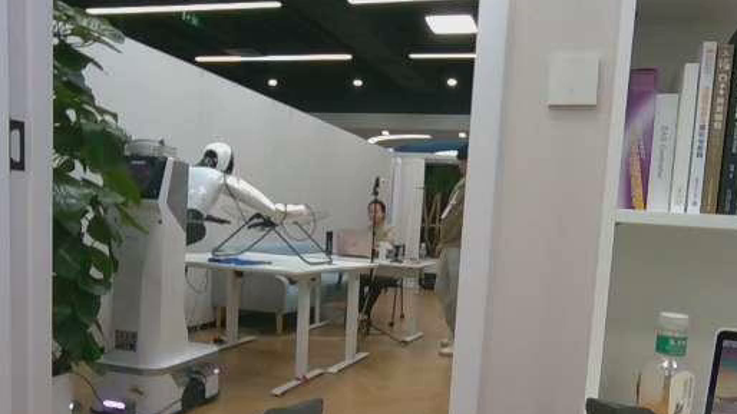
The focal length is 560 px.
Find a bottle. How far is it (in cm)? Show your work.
Pixel: (664, 380)
Endpoints: (644, 366), (692, 372)
Size in pixels = √((692 - 644)² + (372 - 366)²) = 48 px
Physical size ≈ 6.3 cm
Distance = focal length × physical size / size in pixels = 560 × 6.3 / 48 = 73.5 cm
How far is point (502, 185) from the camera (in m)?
1.060
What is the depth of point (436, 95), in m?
6.388
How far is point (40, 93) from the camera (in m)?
1.447
